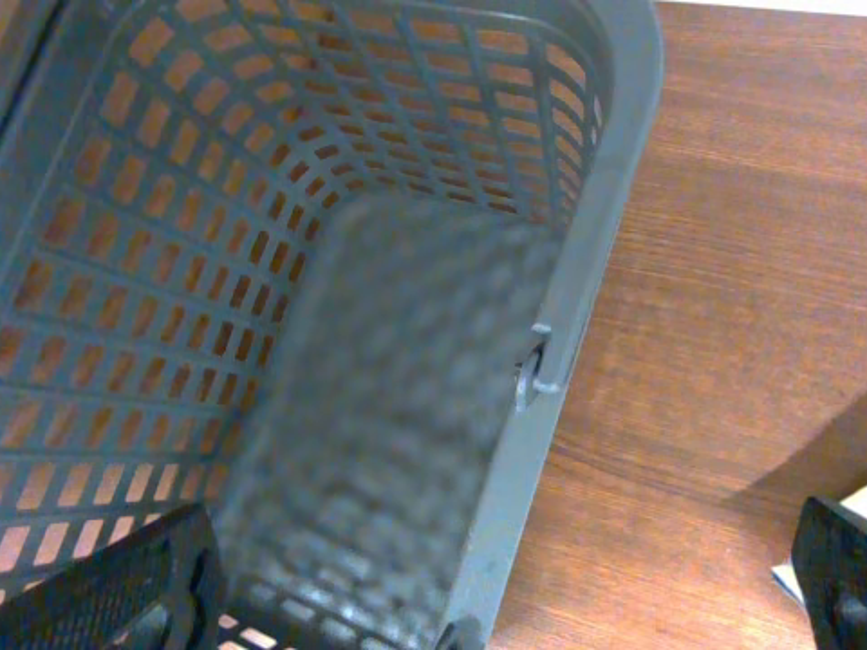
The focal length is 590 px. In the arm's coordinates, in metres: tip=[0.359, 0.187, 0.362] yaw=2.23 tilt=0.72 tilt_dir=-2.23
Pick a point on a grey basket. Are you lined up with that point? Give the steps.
Grey basket: pixel (284, 192)
Where the gripper would land if lowered straight down: (609, 484)
Offset right in the image: about -0.239 m
Offset up in the image: about 0.218 m
Image right, in the arm's axes = (cos(yaw), sin(yaw)) = (cos(2.23), sin(2.23)) = (-0.612, 0.790)
Image up, in the arm's axes = (-sin(yaw), cos(yaw)) = (-0.790, -0.612)
Move = offset right * image right + offset up * image up = -0.239 * (-0.612, 0.790) + 0.218 * (-0.790, -0.612) = (-0.026, -0.322) m
Goal = tip + move = (0.359, 0.187) + (-0.026, -0.322) = (0.333, -0.135) m
Length of the move = sqrt((-0.026)^2 + (-0.322)^2) = 0.323 m
Lined up (within 0.02 m)? 0.323 >= 0.02, so no
